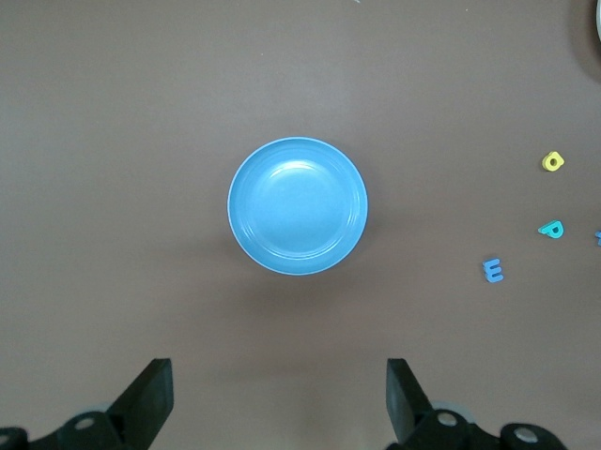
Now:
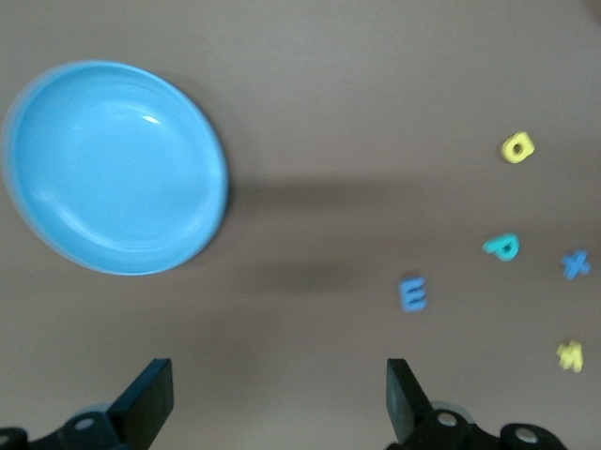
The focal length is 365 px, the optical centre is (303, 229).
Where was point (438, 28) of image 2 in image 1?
[491, 93]
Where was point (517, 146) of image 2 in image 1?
[553, 160]
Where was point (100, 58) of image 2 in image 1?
[280, 134]
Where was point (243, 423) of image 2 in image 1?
[377, 384]
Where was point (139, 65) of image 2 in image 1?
[305, 135]
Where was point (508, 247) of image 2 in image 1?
[556, 228]
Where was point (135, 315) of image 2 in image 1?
[299, 306]
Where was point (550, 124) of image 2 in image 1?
[572, 143]
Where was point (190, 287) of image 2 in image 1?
[338, 281]
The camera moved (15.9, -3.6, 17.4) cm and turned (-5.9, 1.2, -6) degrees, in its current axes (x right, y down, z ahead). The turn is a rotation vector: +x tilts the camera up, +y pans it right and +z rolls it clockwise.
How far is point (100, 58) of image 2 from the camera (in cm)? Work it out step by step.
Same point in image 1: (280, 134)
Lens distortion: small
Corrected for the turn = (280, 134) rotated by (5.9, -1.2, 6) degrees = (284, 90)
Disparity in x = 284 - 100 = 184 px
Pixels from centre = 284 - 303 = -19 px
Depth = (focal length * move right - pixels from centre * move ahead) / disparity = (365 * 15.9 - (-19) * 17.4) / 184 = (5803.5 - (-330.6)) / 184 = 6134.1 / 184 = 33.3 cm
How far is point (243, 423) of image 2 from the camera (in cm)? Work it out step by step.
Same point in image 1: (377, 384)
Lens distortion: small
Corrected for the turn = (377, 384) rotated by (5.9, -1.2, 6) degrees = (352, 347)
Disparity in x = 352 - 243 = 109 px
Pixels from centre = 352 - 303 = 49 px
Depth = (focal length * move right - pixels from centre * move ahead) / disparity = (365 * 15.9 - 49 * 17.4) / 109 = (5803.5 - 852.6) / 109 = 4950.9 / 109 = 45.4 cm
